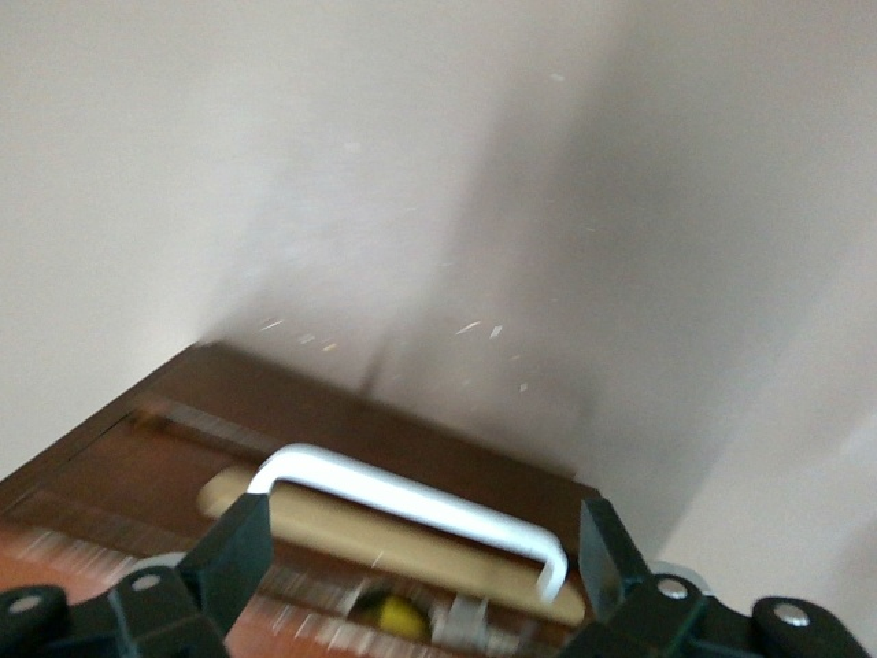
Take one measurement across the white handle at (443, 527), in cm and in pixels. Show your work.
Real size ≈ 15.7 cm
Endpoints: (264, 462), (565, 572)
Size in pixels = √((565 − 264)² + (572 − 462)²) = 320 px
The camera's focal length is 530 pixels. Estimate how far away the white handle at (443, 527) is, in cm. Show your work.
Depth = focal length × real size / size in pixels = 530 × 15.7 / 320 = 26.0 cm
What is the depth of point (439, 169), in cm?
36.2
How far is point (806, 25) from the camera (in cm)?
34.3
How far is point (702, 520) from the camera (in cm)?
45.1
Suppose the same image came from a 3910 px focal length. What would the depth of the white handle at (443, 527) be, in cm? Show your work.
Depth = focal length × real size / size in pixels = 3910 × 15.7 / 320 = 191.8 cm
